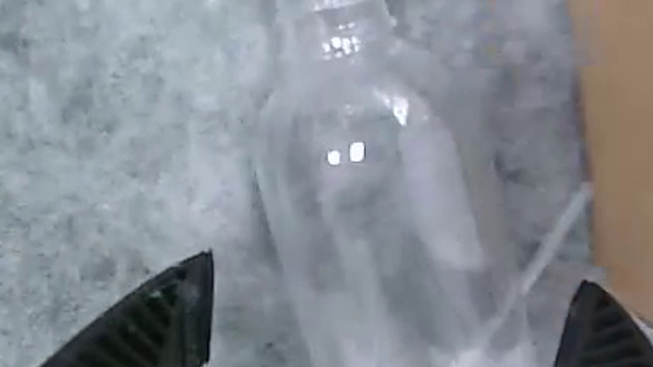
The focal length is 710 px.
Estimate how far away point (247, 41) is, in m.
0.143
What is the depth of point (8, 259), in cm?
14.7
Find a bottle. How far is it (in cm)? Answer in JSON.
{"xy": [375, 174], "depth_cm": 15.4}
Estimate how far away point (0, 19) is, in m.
0.132
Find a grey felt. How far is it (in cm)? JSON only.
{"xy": [25, 36], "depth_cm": 13.4}
